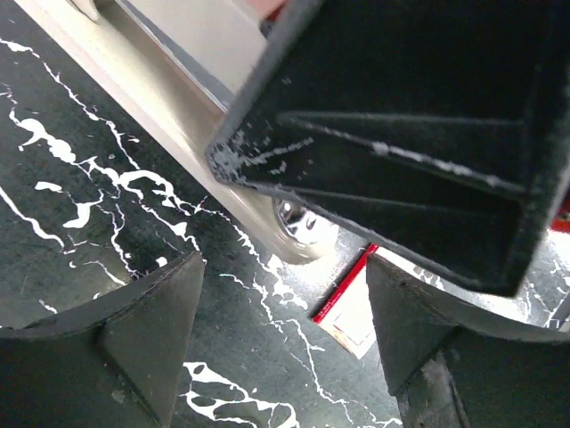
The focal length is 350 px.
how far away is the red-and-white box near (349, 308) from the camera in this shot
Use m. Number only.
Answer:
0.217
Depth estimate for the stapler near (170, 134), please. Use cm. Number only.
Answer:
9.8
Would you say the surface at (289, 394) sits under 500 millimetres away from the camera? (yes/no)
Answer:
yes
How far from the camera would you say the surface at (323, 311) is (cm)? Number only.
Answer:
21.7
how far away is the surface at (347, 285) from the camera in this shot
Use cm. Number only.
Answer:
21.8
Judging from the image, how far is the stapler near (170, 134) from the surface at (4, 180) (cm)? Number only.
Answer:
12.6
